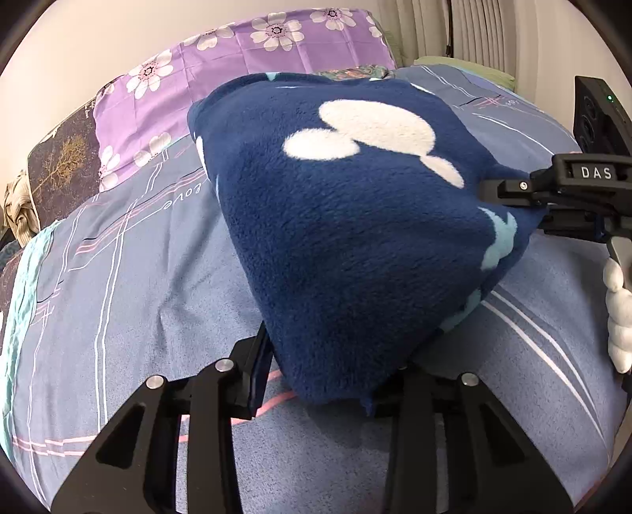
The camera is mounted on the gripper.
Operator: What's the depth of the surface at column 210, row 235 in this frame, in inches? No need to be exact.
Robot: 8
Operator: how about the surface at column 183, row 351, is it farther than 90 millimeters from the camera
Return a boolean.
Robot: True
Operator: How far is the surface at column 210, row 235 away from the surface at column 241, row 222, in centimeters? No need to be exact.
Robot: 13
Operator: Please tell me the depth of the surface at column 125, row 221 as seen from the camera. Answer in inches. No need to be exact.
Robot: 12
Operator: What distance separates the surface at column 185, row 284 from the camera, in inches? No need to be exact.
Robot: 7
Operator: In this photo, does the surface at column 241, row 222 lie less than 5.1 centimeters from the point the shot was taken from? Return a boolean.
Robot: False
